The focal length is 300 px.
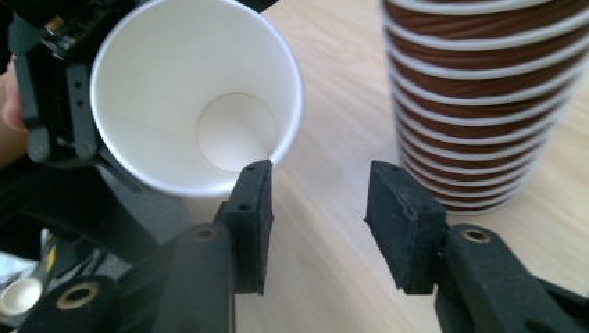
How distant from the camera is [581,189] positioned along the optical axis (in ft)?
0.656

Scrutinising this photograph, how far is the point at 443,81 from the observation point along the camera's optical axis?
4.99 inches

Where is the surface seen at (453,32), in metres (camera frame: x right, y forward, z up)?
(0.057, 0.108, 0.048)

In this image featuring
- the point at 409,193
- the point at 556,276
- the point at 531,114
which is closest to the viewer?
the point at 409,193

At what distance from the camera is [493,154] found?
0.157m

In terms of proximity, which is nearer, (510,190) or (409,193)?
(409,193)

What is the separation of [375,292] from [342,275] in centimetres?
2.6

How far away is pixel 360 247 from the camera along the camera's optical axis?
23.0 centimetres

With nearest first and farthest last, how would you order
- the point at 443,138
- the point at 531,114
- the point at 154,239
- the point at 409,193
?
the point at 409,193
the point at 531,114
the point at 443,138
the point at 154,239

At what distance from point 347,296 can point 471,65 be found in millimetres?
167

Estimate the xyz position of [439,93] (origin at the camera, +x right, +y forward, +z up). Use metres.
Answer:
(0.065, 0.134, 0.032)

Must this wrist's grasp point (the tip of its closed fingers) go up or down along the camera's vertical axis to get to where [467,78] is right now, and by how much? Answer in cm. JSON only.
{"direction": "up", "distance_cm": 4.2}

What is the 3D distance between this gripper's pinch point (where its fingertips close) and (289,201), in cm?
16.5

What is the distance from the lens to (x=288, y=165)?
29.8 cm

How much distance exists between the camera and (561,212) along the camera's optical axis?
0.644ft

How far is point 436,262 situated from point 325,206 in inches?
7.41

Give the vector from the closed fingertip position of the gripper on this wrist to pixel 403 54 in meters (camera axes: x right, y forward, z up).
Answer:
(0.039, 0.020, 0.056)

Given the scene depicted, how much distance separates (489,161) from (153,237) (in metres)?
0.299

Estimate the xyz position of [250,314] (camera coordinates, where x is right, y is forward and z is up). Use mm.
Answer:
(-33, 231, -114)

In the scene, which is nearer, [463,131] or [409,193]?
[409,193]

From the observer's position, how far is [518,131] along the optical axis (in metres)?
0.142

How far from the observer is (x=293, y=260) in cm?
24.2

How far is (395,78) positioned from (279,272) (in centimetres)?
16.8

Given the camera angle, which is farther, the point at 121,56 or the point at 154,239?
the point at 154,239

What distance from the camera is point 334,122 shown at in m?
0.308

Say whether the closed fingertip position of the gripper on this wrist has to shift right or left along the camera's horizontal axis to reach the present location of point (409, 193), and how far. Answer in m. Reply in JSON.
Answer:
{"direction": "right", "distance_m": 0.020}

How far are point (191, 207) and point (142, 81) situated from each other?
0.184 metres
